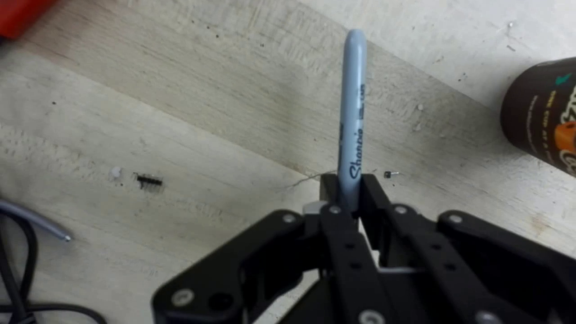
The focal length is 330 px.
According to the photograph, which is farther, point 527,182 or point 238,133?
point 527,182

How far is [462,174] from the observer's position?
0.757 feet

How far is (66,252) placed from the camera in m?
0.22

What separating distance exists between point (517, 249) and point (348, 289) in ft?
0.20

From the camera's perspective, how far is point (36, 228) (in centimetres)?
21.5

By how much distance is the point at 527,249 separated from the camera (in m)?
0.10

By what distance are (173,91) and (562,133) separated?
0.21 metres

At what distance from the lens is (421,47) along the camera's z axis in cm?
20.4

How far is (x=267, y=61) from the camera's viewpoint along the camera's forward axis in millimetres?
199

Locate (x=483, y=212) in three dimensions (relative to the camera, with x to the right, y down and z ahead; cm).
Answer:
(14.2, 3.7, 24.2)

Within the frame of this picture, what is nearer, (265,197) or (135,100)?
(135,100)

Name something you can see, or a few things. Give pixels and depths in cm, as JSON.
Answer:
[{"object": "grey marker pen", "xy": [352, 119], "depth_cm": 15.6}]

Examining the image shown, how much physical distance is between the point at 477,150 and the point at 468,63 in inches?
2.31

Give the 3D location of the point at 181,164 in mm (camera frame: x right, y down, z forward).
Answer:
(-70, 1, 211)

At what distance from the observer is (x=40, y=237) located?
0.711ft

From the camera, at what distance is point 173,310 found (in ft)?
0.26

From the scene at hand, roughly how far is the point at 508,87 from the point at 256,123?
0.540 feet
